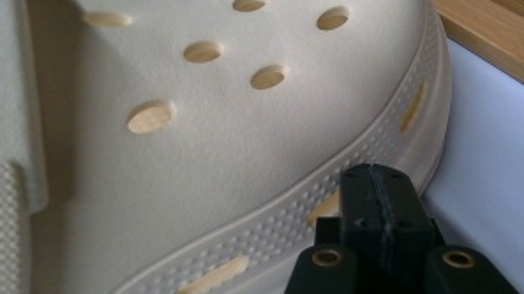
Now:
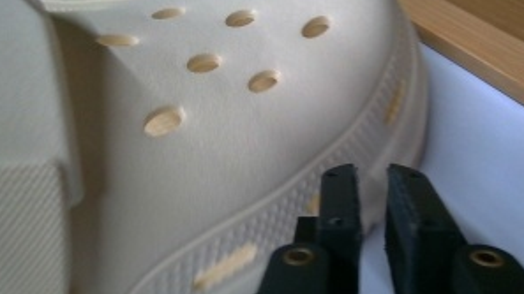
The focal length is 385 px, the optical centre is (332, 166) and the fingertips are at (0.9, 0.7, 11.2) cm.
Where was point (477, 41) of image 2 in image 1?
[472, 15]
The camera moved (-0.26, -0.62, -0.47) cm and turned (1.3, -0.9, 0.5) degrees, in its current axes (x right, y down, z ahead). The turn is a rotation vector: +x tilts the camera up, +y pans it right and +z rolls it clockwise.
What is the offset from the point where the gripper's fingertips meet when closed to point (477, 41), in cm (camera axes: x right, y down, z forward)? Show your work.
Match in image 1: (472, 15)
Lens distortion: small
Corrected for the turn = (472, 15) rotated by (-1.3, 0.9, -0.5) degrees = (476, 23)
Disparity in y = 23 - 41 = -18 px
Pixels from centre = 23 - 166 = -143 px
Depth = (focal length × move down - pixels from centre × move ahead) / disparity = (385 × (-0.62) - (-143) × (-0.47)) / (-18) = (-238.7 - 67.21) / (-18) = -305.91 / (-18) = 17.0 cm
Right of the camera = (x - centre x) × depth / focal length = (477 - 332) × 17.0 / 385 = 6.4 cm
Down from the camera = (y - centre y) × depth / focal length = (41 - 166) × 17.0 / 385 = -5.5 cm
Offset = (right, down, depth) - fingertips = (6.4, -5.5, 17.0) - (0.9, 0.7, 11.2) = (5.5, -6.2, 5.8) cm
If I closed now, would that point be between the fingertips? no
